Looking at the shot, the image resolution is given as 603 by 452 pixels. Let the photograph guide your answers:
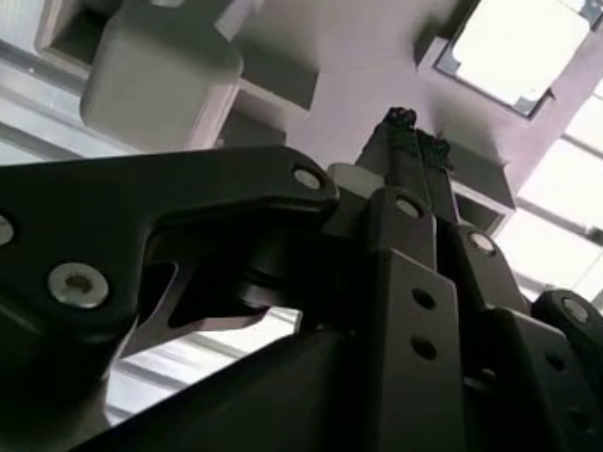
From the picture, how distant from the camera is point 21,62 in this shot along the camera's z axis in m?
0.306

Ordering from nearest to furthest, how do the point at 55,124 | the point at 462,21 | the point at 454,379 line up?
the point at 454,379 < the point at 462,21 < the point at 55,124

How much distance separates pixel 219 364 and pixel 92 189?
0.319m

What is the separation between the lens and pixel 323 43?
28.1 cm

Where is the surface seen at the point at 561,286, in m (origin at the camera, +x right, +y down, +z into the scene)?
(0.136, 0.032, 0.345)

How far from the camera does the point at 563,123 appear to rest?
0.290m

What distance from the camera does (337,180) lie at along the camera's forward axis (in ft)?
0.426

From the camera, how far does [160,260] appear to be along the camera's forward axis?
3.77 inches

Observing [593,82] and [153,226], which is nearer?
[153,226]

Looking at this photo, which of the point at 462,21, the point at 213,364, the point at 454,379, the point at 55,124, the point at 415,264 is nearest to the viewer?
the point at 454,379

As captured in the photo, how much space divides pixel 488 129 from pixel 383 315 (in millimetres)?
228

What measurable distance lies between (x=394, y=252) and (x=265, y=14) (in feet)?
0.660

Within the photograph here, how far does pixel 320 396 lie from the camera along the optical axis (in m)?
0.078

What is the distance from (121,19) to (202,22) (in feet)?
0.064

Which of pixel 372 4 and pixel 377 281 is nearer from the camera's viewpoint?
pixel 377 281

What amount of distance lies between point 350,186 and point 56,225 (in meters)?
0.063

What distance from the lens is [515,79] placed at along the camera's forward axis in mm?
264

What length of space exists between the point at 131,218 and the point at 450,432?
47 millimetres

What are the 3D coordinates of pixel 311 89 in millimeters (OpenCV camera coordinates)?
(4, -56, 273)

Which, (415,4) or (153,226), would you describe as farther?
(415,4)

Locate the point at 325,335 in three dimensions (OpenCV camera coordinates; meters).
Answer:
(0.003, 0.014, 0.089)

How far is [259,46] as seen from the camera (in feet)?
0.932

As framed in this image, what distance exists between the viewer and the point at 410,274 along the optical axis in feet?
0.317
